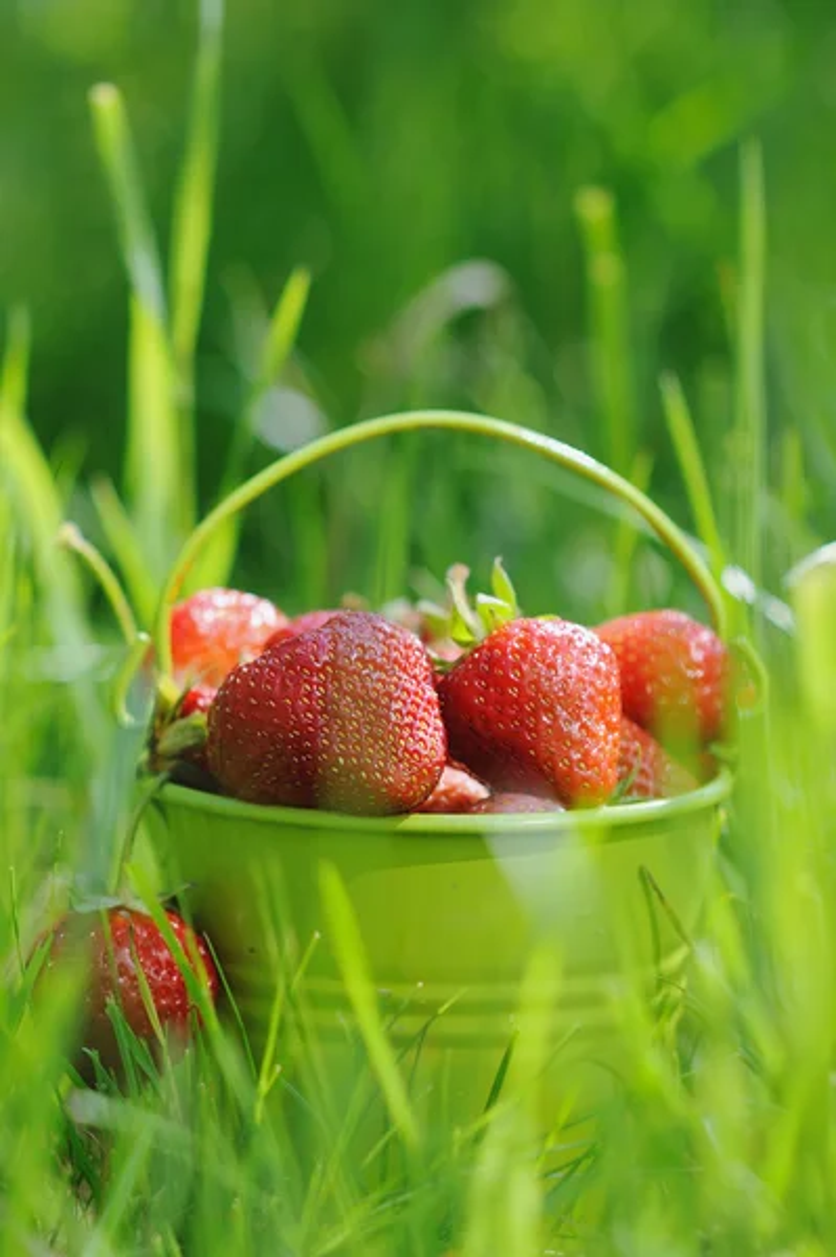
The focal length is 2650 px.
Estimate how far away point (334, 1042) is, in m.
0.45
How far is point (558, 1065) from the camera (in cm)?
44.7
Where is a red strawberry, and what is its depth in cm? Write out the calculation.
Position in the image: (332, 721)
Edge pixels: (208, 740), (436, 704)
Size in pixels = √((436 − 208)² + (740 − 704)²) = 231 px
True size ≈ 3.9 cm
Depth = focal length × true size ÷ size in pixels = 2650 × 3.9 ÷ 231 = 44.7 cm
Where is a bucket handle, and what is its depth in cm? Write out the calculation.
Position in the image: (436, 424)
Edge pixels: (198, 524), (646, 495)
Size in pixels = √((646 − 198)² + (524 − 495)²) = 449 px
True size ≈ 8.0 cm
Depth = focal length × true size ÷ size in pixels = 2650 × 8.0 ÷ 449 = 47.2 cm
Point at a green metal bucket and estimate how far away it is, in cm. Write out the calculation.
Position in the image: (451, 883)
Edge pixels: (231, 499), (583, 1109)
Size in pixels = √((583 − 231)² + (1109 − 499)²) = 704 px
True size ≈ 11.9 cm
Depth = focal length × true size ÷ size in pixels = 2650 × 11.9 ÷ 704 = 44.8 cm
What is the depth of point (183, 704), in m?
0.49
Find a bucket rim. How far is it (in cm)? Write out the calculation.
Position in the image: (451, 820)
Edge pixels: (154, 803), (728, 795)
Size in pixels = √((728 − 154)² + (803 − 795)²) = 574 px
True size ≈ 9.6 cm
Depth = focal length × true size ÷ size in pixels = 2650 × 9.6 ÷ 574 = 44.3 cm
